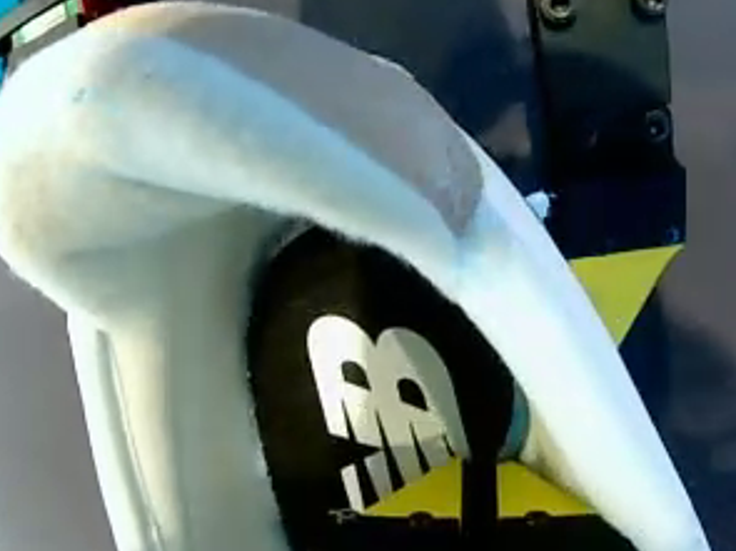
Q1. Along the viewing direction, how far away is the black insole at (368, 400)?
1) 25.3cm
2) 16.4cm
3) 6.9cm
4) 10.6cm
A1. 4)

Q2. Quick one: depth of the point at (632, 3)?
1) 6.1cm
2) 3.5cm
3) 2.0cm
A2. 1)

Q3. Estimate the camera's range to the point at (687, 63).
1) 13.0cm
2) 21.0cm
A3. 1)

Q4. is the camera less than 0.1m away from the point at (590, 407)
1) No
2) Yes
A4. 2)

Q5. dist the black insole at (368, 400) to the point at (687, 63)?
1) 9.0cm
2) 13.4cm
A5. 2)

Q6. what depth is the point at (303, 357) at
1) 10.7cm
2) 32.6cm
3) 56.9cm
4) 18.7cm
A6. 1)

